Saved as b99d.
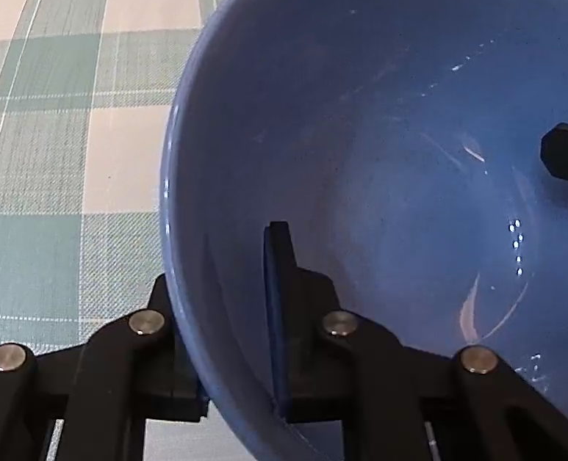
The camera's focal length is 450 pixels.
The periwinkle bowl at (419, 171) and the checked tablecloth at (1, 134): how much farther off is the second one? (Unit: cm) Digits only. 8.0
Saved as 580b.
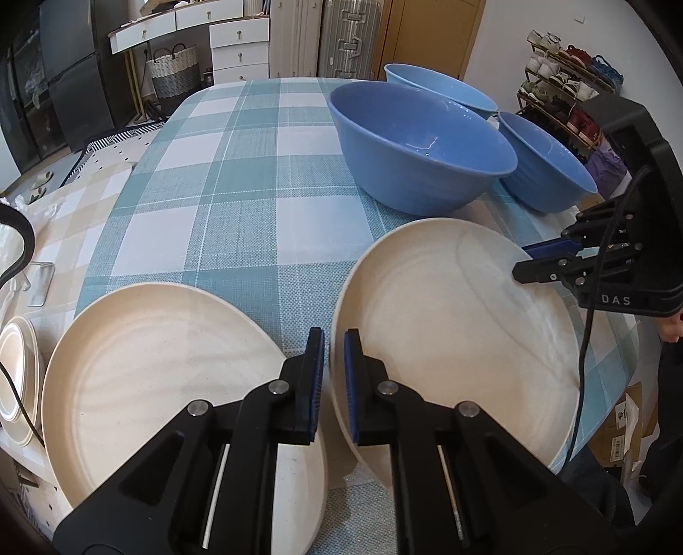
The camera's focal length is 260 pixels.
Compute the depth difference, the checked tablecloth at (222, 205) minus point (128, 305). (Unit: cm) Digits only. 8.8
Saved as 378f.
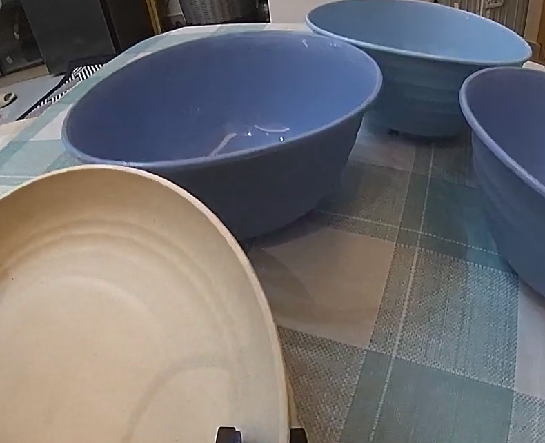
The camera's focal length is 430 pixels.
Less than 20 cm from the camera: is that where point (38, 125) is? no
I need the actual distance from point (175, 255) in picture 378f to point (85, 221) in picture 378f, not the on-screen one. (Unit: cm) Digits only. 4.4
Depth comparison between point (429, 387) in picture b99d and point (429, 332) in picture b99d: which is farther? point (429, 332) in picture b99d
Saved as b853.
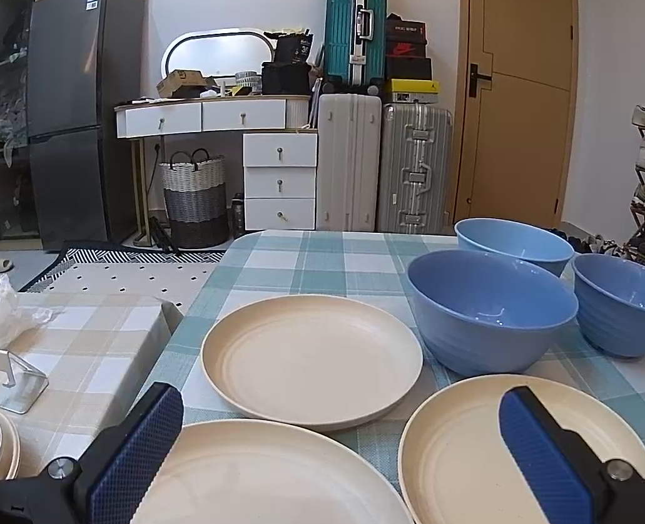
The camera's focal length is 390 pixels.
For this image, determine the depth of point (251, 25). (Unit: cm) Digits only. 201.7
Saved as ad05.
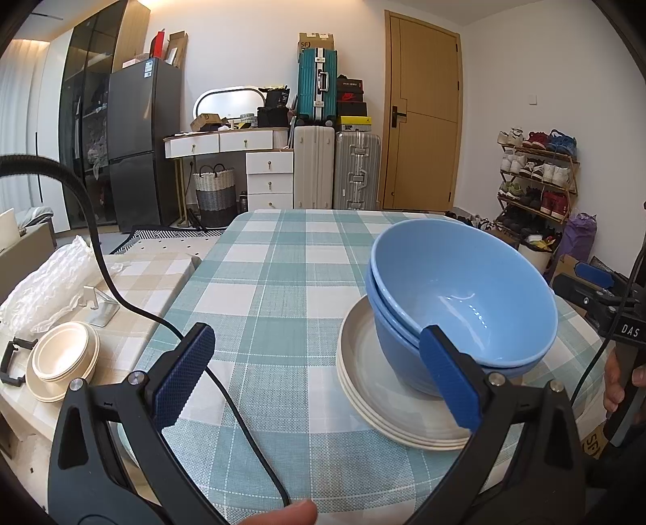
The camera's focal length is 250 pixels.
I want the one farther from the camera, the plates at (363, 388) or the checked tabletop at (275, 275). checked tabletop
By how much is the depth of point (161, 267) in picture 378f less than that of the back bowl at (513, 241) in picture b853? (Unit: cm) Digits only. 39.2
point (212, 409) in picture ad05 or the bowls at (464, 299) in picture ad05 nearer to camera point (212, 409) in picture ad05
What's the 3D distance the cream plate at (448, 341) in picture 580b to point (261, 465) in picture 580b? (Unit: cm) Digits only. 15.0
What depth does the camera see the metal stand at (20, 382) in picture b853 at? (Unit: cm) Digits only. 38.9
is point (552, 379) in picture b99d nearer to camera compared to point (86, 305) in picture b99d yes
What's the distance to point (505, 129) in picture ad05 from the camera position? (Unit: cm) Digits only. 167.7
